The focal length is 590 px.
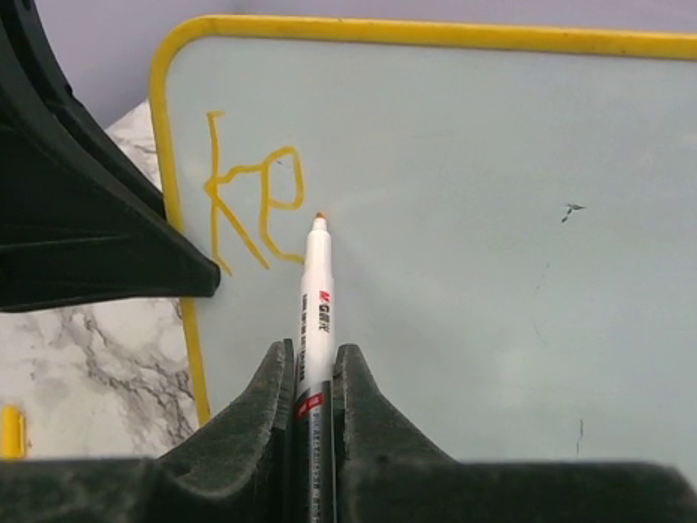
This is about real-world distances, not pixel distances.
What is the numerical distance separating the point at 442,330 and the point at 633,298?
0.203 ft

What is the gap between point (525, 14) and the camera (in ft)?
1.731

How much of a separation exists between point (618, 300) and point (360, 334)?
88 mm

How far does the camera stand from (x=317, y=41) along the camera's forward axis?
0.574ft

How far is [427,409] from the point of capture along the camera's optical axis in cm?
22.3

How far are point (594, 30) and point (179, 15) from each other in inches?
24.29

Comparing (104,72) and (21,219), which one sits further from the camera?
(104,72)

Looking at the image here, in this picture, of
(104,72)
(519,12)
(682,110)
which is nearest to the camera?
(682,110)

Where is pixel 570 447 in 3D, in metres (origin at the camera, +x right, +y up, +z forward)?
(0.082, -0.069, 0.213)

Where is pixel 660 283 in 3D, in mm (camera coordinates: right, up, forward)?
(95, -7, 177)

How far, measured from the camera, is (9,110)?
0.544 ft

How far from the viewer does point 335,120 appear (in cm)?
18.4

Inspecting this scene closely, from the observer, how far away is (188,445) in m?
0.083

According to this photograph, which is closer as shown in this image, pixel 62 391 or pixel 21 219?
pixel 21 219

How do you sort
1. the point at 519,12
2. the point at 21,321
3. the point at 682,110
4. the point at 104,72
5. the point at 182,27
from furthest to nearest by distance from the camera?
the point at 104,72
the point at 519,12
the point at 21,321
the point at 182,27
the point at 682,110

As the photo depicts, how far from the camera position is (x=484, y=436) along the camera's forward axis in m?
0.221

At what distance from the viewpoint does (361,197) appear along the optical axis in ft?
0.632

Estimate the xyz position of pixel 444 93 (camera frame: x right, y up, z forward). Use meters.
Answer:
(0.028, 0.048, 0.171)

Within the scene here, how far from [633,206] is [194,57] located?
14.1 cm

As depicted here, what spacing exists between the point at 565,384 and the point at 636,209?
0.220 feet

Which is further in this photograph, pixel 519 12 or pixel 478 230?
pixel 519 12

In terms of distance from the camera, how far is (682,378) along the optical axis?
0.190 meters
